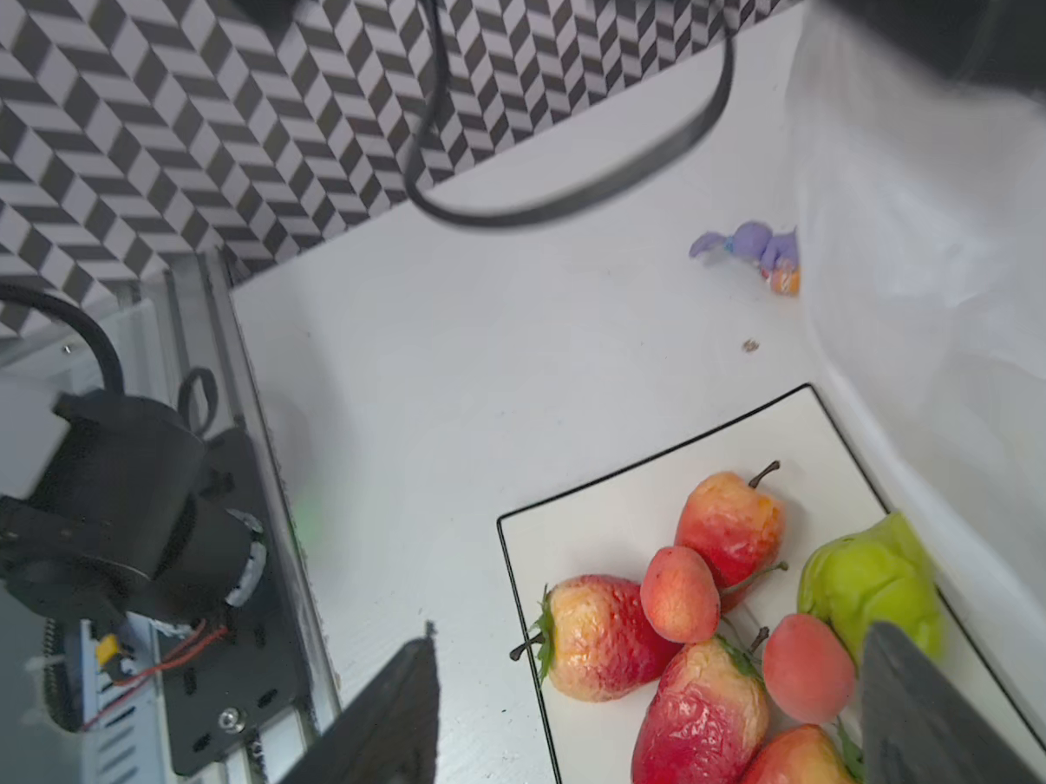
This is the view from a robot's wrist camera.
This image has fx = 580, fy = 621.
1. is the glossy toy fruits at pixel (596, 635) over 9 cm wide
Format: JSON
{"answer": false}
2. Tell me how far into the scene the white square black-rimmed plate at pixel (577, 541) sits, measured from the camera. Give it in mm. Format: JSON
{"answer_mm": 352}
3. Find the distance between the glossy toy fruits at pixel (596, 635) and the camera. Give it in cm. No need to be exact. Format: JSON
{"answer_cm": 28}
